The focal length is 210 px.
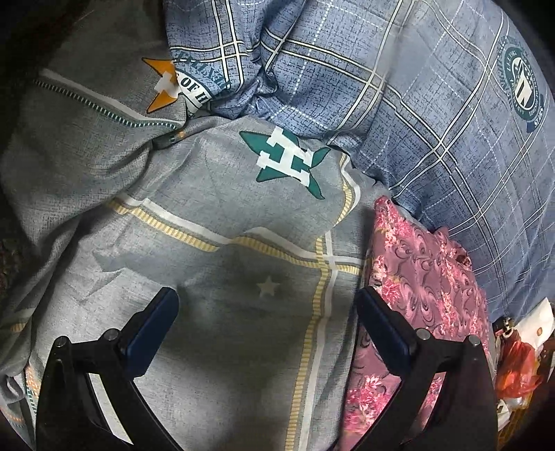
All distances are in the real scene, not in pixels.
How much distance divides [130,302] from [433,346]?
17.8cm

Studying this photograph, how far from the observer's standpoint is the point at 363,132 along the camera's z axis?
21.4cm

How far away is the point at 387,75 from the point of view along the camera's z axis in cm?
16.2

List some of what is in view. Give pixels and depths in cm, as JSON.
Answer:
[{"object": "grey sheet", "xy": [208, 226], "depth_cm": 17.2}, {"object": "blue plaid quilt", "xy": [399, 87], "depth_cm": 16.5}]

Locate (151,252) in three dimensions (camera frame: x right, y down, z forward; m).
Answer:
(-0.091, 0.019, 0.141)

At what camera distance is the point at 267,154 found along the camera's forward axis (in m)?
0.221

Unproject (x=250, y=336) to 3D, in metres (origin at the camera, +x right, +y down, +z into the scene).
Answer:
(-0.015, 0.082, 0.143)

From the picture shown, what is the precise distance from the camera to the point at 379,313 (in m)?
0.084

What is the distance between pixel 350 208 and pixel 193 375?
0.225 metres

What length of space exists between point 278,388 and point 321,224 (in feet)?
0.513

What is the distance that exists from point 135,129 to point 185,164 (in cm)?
5.7

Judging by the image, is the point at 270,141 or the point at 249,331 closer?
the point at 249,331

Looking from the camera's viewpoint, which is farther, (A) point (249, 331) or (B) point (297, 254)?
(B) point (297, 254)

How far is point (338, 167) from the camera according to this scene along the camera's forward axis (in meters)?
0.247

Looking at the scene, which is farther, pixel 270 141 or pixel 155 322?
pixel 270 141

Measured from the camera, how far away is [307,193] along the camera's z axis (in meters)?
0.225

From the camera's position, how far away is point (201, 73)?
159 millimetres

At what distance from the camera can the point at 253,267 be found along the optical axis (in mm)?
167
